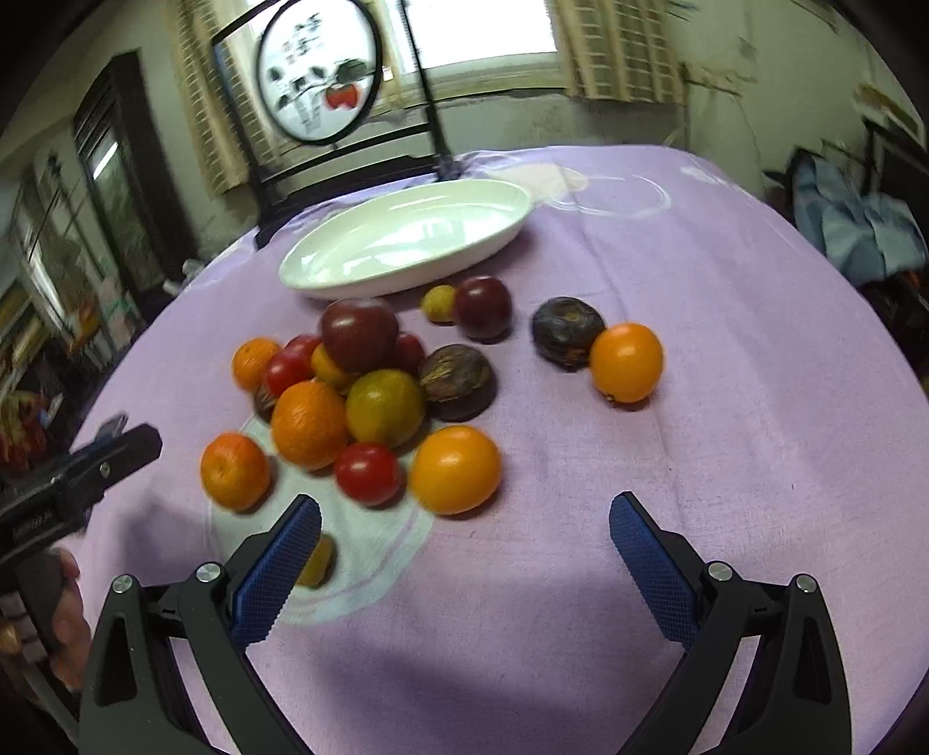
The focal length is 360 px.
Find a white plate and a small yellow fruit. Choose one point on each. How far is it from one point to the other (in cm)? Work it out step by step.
White plate: at (404, 240), depth ≈ 34.5 cm
Small yellow fruit: at (436, 302), depth ≈ 23.0 cm
Difference across the image ≈ 11.1 cm
Depth difference = 34.5 − 23.0 = 11.5 cm
Straight-line distance = √(difference across the image² + depth difference²) = √(11.1² + 11.5²) = 16.0 cm
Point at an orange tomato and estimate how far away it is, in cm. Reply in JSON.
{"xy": [627, 358], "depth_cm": 15.0}
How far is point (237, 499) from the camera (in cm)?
15.4
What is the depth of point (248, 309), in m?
0.34
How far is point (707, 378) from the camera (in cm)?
16.2
